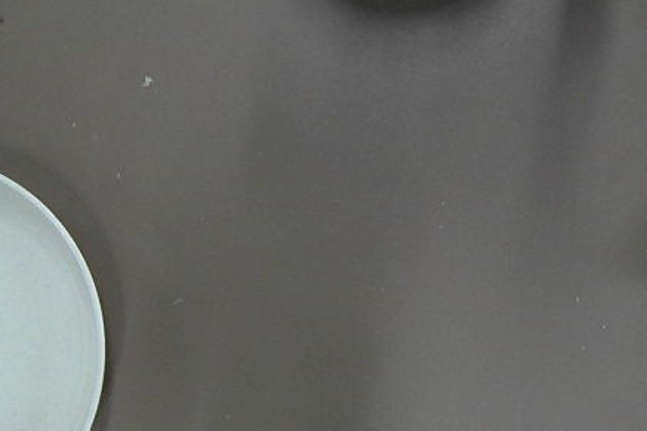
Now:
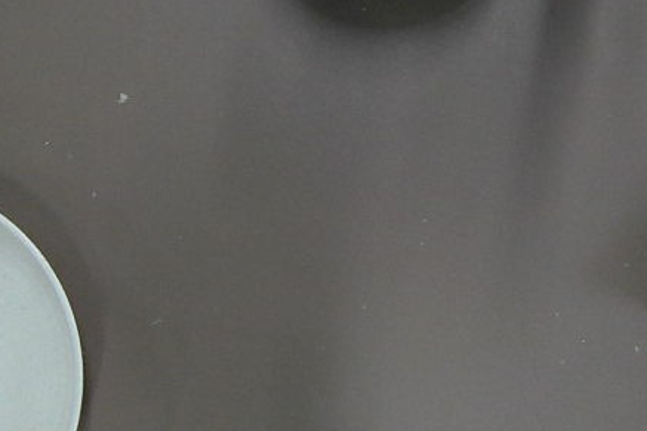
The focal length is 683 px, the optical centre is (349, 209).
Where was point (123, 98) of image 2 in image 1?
[148, 81]
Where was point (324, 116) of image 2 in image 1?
[345, 99]
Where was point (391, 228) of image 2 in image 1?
[410, 211]
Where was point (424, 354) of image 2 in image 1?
[442, 337]
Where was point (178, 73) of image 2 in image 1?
[202, 57]
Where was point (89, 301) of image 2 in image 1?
[112, 280]
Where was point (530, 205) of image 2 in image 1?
[551, 188]
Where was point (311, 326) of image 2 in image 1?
[330, 307]
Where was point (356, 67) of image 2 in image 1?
[376, 51]
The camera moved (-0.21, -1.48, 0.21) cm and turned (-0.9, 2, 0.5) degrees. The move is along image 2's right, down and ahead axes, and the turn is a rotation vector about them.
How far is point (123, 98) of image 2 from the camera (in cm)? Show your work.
In image 1: (148, 81)
Lens distortion: small
Corrected for the turn = (148, 81) rotated by (0.9, -2, -0.5) degrees = (120, 70)
Parallax in y = 70 - 98 = -28 px
Pixels from centre = 70 - 209 = -139 px
Depth = (focal length * move down - pixels from centre * move ahead) / parallax = (683 * (-1.48) - (-139) * 0.21) / (-28) = (-1010.84 - (-29.19)) / (-28) = -981.65 / (-28) = 35.1 cm
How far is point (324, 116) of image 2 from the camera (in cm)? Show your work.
In image 1: (345, 99)
Lens distortion: small
Corrected for the turn = (345, 99) rotated by (0.9, -2, -0.5) degrees = (320, 88)
Parallax in y = 88 - 116 = -28 px
Pixels from centre = 88 - 209 = -121 px
Depth = (focal length * move down - pixels from centre * move ahead) / parallax = (683 * (-1.48) - (-121) * 0.21) / (-28) = (-1010.84 - (-25.41)) / (-28) = -985.43 / (-28) = 35.2 cm
